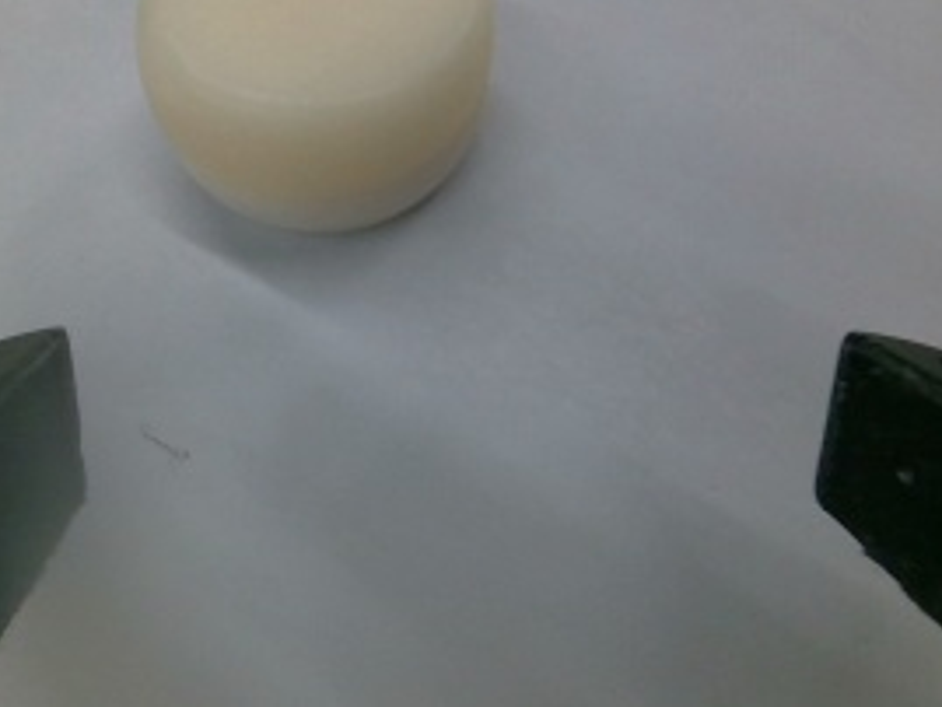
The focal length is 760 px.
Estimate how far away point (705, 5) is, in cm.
17.4
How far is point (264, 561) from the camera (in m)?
0.126
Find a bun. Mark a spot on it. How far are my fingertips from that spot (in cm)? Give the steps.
Where the fingertips would meet: at (437, 348), depth ≈ 11.2 cm
Bun: at (316, 50), depth ≈ 12.6 cm
Forward = object depth - fingertip depth = 12.6 - 11.2 = 1.4 cm
Right of the fingertips ≈ -1.9 cm
Down from the fingertips ≈ -4.9 cm
Total distance = √(forward² + right² + down²) = √(1.4² + (-1.9)² + (-4.9)²) = 5.4 cm
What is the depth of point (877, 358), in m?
0.080
